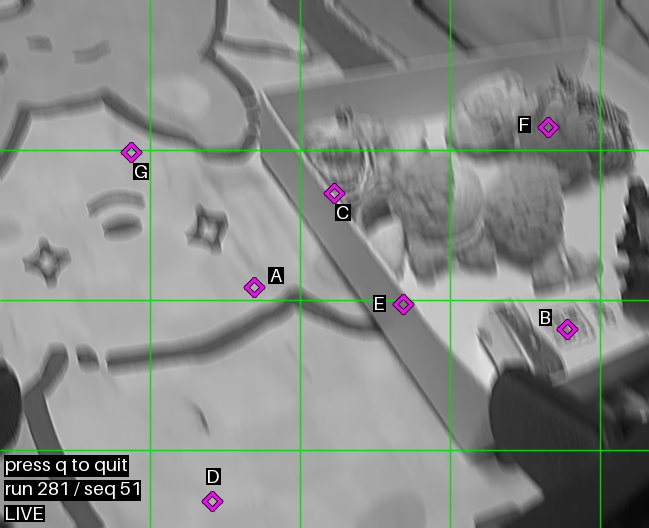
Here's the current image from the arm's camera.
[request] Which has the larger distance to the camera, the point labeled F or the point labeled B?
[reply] point labeled F
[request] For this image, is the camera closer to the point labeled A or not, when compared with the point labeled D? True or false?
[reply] false
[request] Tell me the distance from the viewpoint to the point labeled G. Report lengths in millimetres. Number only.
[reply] 468
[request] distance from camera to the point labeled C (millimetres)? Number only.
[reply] 421
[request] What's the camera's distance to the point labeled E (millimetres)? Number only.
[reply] 345
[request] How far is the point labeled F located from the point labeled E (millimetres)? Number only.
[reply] 194
